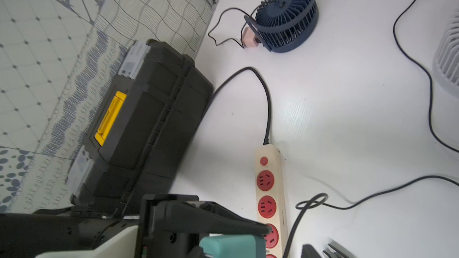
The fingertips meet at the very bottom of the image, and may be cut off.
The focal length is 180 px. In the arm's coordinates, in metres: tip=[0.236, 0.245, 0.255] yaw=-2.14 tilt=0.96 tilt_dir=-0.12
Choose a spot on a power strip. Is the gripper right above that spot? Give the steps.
Power strip: pixel (270, 208)
Spot straight below the gripper: (333, 238)
Offset right in the picture ≈ -0.094 m
Offset up in the picture ≈ 0.044 m
Picture right, in the arm's axes = (cos(yaw), sin(yaw)) = (cos(-2.14), sin(-2.14)) = (-0.539, -0.842)
Picture up, in the arm's axes = (-sin(yaw), cos(yaw)) = (0.842, -0.539)
Move = offset right × picture right + offset up × picture up = -0.094 × (-0.539, -0.842) + 0.044 × (0.842, -0.539) = (0.088, 0.055) m
Target = tip + move = (0.236, 0.245) + (0.088, 0.055) = (0.324, 0.300) m
Length of the move = √(0.088² + 0.055²) = 0.104 m
Lined up (within 0.02 m)? 0.104 ≥ 0.02, so no
